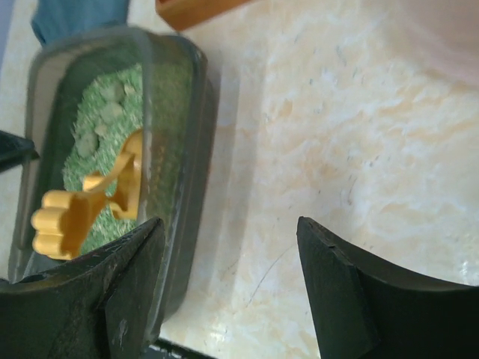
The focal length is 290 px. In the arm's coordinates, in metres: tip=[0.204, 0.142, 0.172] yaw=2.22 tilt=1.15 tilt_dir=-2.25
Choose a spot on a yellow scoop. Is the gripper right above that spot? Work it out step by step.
Yellow scoop: pixel (65, 217)
Spot straight below the gripper: (310, 234)
Offset right in the image ≈ -0.121 m
Offset up in the image ≈ 0.006 m
Image right, in the arm's axes = (cos(yaw), sin(yaw)) = (cos(2.22), sin(2.22)) = (-0.605, 0.797)
Image up, in the arm's axes = (-sin(yaw), cos(yaw)) = (-0.797, -0.605)
Move = offset right × image right + offset up × image up = -0.121 × (-0.605, 0.797) + 0.006 × (-0.797, -0.605) = (0.068, -0.100) m
Target = tip + move = (0.204, 0.142) + (0.068, -0.100) = (0.272, 0.042) m
Distance to move = √(0.068² + (-0.100)²) = 0.121 m
Lined up (within 0.02 m)? 0.121 ≥ 0.02, so no
